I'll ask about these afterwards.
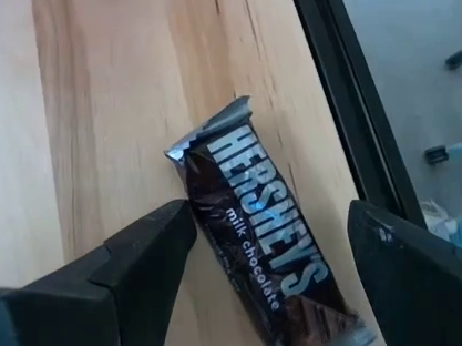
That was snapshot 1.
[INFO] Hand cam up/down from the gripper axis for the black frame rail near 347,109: up
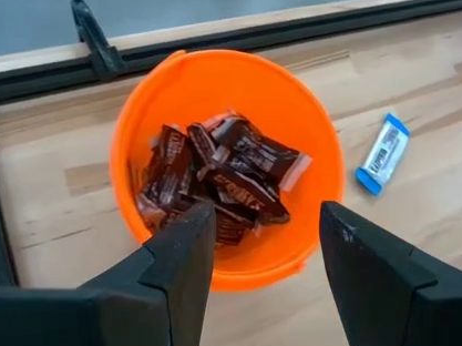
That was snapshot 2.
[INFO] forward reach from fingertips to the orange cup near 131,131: 12.3 cm
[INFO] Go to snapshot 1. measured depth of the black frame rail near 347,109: 13.3 cm
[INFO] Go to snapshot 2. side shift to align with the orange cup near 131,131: left by 7.9 cm
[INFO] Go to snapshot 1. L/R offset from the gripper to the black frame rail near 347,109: right by 3.0 cm
